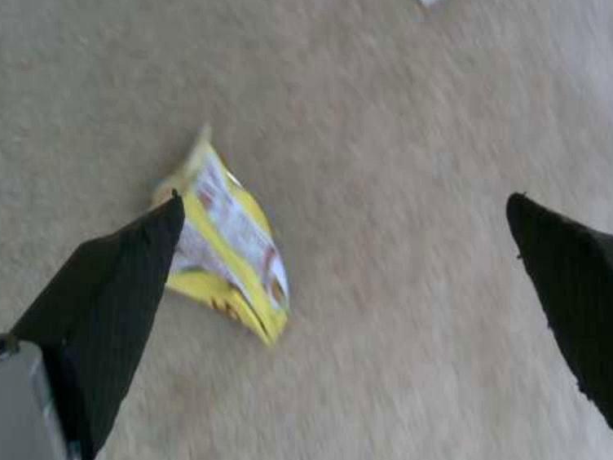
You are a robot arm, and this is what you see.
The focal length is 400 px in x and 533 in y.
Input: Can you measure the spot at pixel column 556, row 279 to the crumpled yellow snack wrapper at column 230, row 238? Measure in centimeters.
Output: 16.7 centimeters.
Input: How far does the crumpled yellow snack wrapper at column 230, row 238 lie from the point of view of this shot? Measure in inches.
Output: 8.9 inches.
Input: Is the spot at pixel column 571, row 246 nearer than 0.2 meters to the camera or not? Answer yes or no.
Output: Yes.
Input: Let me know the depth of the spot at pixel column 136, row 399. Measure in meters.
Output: 0.223 meters.
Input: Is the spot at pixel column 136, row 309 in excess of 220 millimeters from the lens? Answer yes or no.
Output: No.
